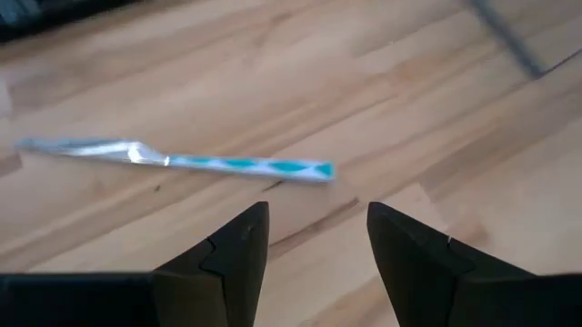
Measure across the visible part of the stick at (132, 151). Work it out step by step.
Actual size: about 22.5 cm
Endpoints: (22, 140), (335, 173)
Apparent size = sqrt((335 - 22)^2 + (173 - 140)^2) = 315 px
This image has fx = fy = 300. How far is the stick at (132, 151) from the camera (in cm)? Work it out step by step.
Depth = focal length * actual size / apparent size = 300 * 22.5 / 315 = 21.4 cm
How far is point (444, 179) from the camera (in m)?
0.230
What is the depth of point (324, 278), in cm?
20.0
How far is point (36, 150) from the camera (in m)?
0.206
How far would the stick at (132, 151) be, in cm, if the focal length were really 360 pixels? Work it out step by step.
Depth = focal length * actual size / apparent size = 360 * 22.5 / 315 = 25.7 cm
